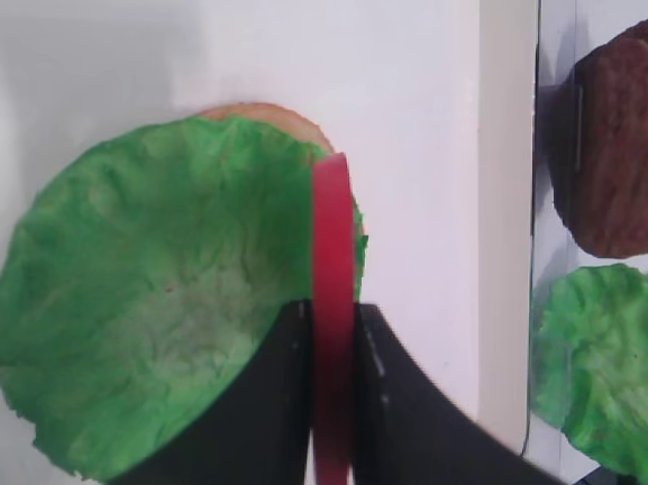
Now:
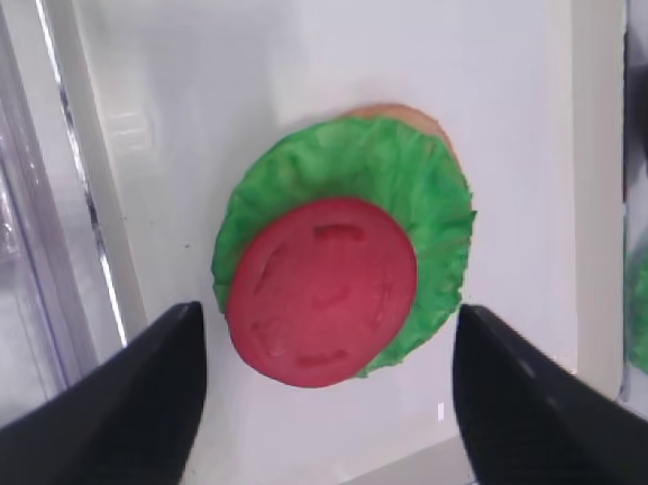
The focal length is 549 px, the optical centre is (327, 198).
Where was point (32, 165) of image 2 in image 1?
out of view
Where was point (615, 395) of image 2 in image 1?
[516, 452]
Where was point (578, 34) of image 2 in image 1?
[488, 42]
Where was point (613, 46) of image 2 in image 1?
[526, 58]
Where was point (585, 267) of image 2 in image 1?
[487, 308]
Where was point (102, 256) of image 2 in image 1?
out of view
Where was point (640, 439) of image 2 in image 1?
on the gripper
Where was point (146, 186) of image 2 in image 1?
out of view
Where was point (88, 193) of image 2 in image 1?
out of view
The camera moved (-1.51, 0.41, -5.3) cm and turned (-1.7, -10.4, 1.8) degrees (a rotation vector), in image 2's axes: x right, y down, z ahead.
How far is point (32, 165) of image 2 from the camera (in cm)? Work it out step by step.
Same point in image 1: out of view, so can't triangulate
Estimated depth ~ 20.2 cm
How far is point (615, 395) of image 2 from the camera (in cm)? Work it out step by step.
Same point in image 1: (516, 452)
Lens distortion: small
With the camera's turn undone = (516, 452) rotated by (1.7, 10.4, -1.8) degrees = (641, 445)
Parallax in y = 445 - 395 = 50 px
Pixels from centre = 445 - 198 = 247 px
Depth = (focal length * move down - pixels from centre * move ahead) / parallax = (549 * 0.41 - 247 * (-5.3)) / 50 = (225.09 - (-1309.1)) / 50 = 1534.19 / 50 = 30.7 cm
